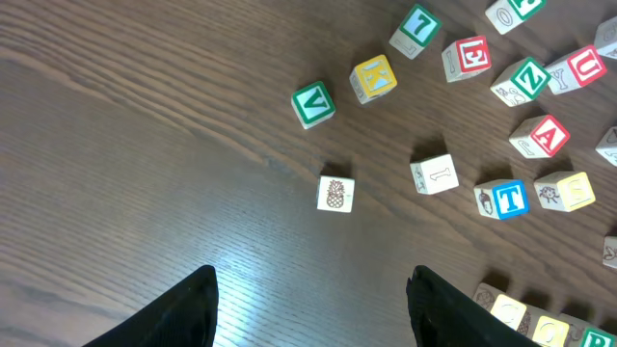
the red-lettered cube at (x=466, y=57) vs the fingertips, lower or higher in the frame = higher
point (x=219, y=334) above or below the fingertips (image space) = below
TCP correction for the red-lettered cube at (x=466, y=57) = 14cm right, 4cm up
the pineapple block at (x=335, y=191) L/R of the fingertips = right
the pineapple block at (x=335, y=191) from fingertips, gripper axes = 2cm right, 6cm down, 17cm forward
